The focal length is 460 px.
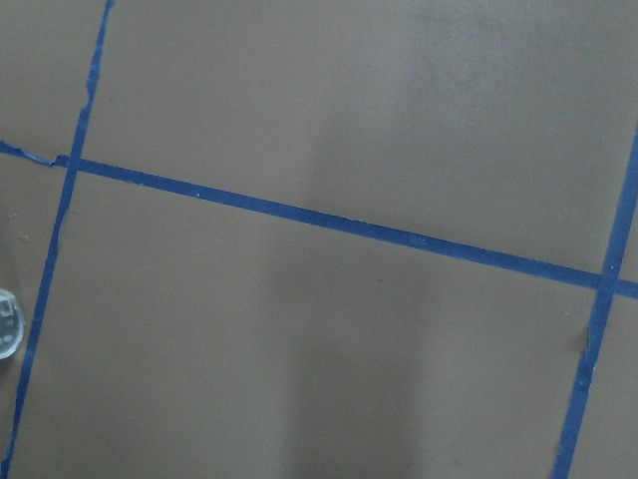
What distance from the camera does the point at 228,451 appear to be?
1.111 ft

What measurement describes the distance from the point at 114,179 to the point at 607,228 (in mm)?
355

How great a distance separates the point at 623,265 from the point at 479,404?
0.127 meters

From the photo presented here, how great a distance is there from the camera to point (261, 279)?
1.107ft

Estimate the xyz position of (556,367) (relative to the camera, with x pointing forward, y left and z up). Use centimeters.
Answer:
(29.6, -15.2, -8.3)

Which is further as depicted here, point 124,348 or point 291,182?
point 124,348

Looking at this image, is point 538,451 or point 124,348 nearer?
point 538,451

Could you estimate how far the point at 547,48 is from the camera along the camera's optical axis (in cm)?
30.3

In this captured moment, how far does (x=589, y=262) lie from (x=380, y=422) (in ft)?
0.568

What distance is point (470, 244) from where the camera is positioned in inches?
12.17

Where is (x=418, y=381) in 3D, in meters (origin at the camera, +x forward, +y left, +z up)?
(0.313, -0.067, -0.098)

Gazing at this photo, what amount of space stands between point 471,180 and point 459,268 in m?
0.060

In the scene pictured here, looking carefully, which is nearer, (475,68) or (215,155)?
(475,68)

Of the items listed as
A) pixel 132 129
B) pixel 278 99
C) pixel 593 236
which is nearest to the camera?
pixel 593 236

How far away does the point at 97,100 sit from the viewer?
1.211 ft

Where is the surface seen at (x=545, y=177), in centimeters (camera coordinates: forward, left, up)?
(30.1, -14.7, 4.0)

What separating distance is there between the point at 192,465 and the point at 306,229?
0.644 feet

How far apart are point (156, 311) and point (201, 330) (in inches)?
1.58

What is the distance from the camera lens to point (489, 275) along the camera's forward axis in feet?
1.003

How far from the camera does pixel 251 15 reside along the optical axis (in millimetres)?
345

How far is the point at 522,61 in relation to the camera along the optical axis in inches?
12.03

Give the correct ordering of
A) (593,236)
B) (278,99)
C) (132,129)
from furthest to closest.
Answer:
(132,129)
(278,99)
(593,236)

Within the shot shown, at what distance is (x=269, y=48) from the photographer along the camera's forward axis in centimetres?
34.1
